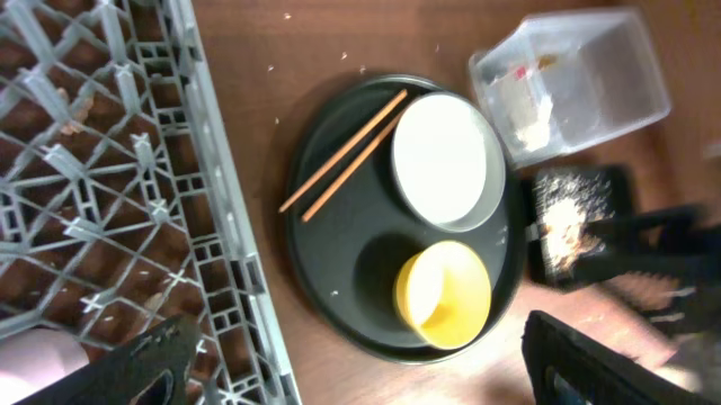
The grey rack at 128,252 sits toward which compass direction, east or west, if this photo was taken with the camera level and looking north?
west

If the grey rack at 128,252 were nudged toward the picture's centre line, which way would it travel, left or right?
right

